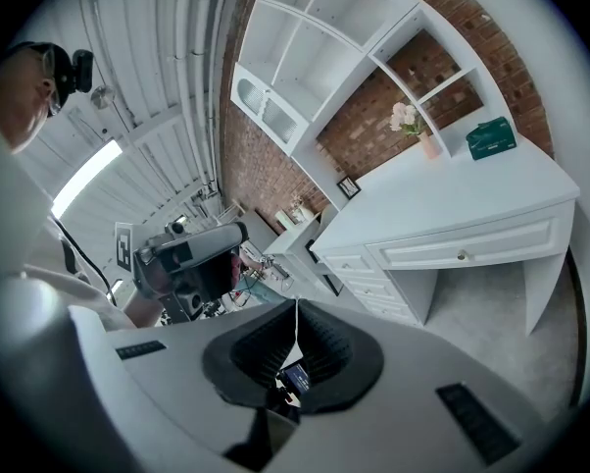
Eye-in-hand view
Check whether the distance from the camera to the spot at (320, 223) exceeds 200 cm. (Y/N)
N

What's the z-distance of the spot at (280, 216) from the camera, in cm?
I'd say 229.9 cm.

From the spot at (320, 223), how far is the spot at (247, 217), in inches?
I'd say 71.8 in.

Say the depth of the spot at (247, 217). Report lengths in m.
Estimated at 2.839 m.

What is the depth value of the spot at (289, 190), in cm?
That's 175.8 cm.

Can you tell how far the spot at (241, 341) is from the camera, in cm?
Maybe 5.6 cm.

